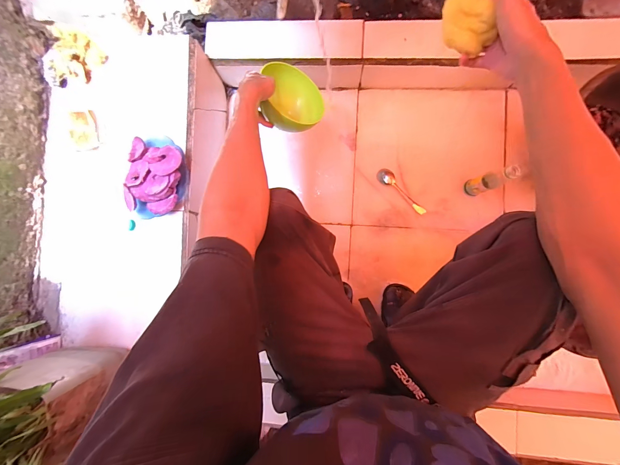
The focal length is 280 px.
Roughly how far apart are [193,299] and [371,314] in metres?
0.41

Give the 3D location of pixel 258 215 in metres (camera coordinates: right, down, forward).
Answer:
(-0.060, -0.020, 0.327)

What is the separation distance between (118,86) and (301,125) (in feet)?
1.46

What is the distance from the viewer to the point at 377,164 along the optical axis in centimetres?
78.0

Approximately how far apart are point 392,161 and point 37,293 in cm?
91.3

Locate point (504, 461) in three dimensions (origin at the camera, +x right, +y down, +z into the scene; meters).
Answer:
(0.179, 0.210, 0.256)

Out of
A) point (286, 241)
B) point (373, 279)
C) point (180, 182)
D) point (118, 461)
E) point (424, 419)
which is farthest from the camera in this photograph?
point (373, 279)

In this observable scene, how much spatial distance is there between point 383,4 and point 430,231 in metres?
0.69

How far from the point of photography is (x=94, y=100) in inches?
24.99

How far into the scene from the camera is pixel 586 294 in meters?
0.25

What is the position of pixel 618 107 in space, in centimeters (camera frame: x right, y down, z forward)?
(73.3, -29.6, 66.4)

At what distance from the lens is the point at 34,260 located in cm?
62.2

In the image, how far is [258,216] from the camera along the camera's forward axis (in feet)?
1.07

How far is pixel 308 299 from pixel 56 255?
62.2 cm

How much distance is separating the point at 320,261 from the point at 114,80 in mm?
650

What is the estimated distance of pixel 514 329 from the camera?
0.35 m

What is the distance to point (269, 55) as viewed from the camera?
0.70m

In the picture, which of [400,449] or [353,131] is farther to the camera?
[353,131]

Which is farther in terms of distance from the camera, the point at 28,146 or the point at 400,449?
the point at 28,146

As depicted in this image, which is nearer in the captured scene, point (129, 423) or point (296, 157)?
point (129, 423)

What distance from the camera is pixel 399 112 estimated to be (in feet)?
2.56

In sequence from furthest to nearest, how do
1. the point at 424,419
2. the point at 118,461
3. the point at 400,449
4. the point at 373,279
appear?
1. the point at 373,279
2. the point at 424,419
3. the point at 400,449
4. the point at 118,461

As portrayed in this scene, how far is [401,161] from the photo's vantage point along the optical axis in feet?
2.54
